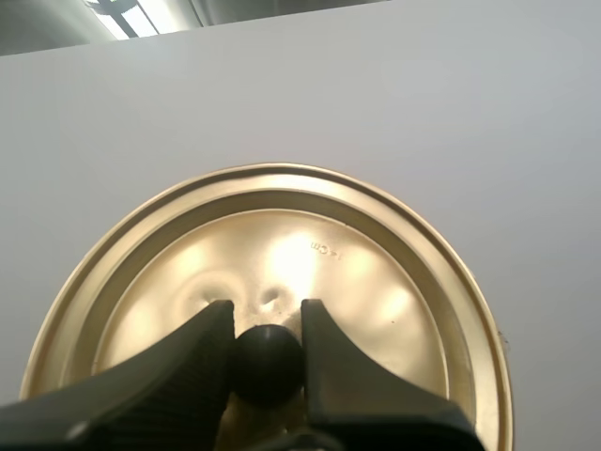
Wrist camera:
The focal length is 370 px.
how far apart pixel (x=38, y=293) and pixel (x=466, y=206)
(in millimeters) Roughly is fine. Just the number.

411

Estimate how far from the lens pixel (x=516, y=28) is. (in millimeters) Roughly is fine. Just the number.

398

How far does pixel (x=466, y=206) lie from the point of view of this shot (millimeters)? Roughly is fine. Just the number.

336

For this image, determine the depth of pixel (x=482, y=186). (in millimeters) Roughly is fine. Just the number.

345

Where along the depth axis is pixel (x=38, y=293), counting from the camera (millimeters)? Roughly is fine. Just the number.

344

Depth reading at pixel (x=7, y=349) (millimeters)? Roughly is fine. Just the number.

323

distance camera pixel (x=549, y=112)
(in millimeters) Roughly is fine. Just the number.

369

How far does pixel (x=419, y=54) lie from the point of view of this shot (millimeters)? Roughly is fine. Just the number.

398

